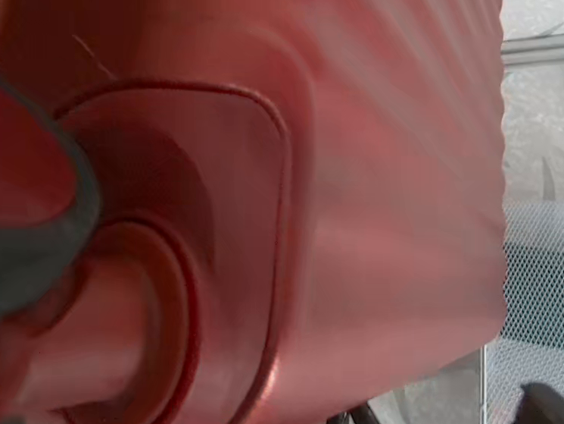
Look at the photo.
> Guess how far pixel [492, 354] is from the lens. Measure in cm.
65.3 cm
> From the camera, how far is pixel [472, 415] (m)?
0.744 m
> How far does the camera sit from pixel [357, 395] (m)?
0.171 m
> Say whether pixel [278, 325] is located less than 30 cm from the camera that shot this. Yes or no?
yes
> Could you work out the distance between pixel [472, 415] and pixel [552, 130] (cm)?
40.3 cm
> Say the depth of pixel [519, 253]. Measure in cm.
66.7 cm
